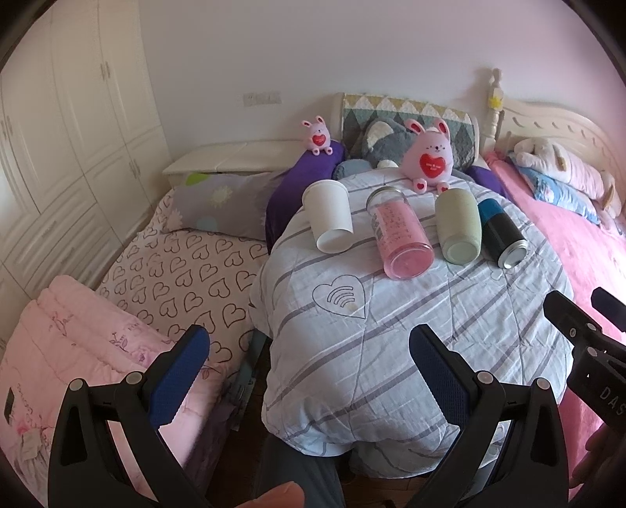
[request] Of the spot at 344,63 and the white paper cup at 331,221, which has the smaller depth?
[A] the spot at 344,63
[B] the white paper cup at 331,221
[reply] [B] the white paper cup at 331,221
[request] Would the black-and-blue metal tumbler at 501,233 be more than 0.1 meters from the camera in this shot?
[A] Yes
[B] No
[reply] [A] Yes
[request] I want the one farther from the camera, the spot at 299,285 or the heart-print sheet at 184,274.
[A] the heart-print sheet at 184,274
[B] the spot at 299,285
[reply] [A] the heart-print sheet at 184,274
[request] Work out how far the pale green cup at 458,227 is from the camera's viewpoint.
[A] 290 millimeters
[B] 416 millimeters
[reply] [A] 290 millimeters
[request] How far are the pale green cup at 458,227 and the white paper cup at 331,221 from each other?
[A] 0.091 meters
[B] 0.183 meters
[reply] [B] 0.183 meters
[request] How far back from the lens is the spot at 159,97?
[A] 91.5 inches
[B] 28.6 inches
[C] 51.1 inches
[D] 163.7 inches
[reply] [C] 51.1 inches
